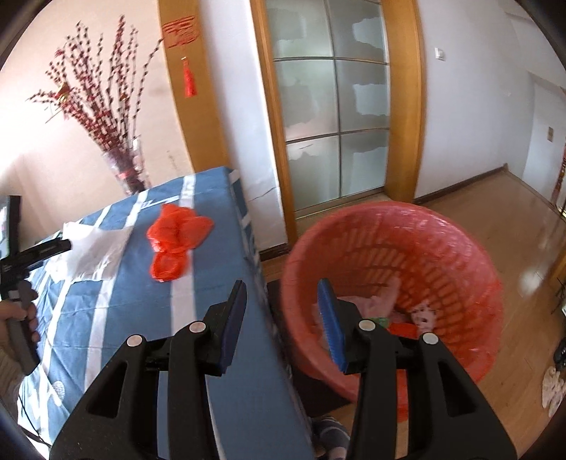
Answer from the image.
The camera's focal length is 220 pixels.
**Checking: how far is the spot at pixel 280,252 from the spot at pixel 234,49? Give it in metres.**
1.115 m

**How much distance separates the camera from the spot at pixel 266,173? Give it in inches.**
39.8 in

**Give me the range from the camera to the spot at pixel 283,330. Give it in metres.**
0.205 m

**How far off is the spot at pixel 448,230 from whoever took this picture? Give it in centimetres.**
26.0 cm

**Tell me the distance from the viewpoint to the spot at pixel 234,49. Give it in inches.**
24.9 in

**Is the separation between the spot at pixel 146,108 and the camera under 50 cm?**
no

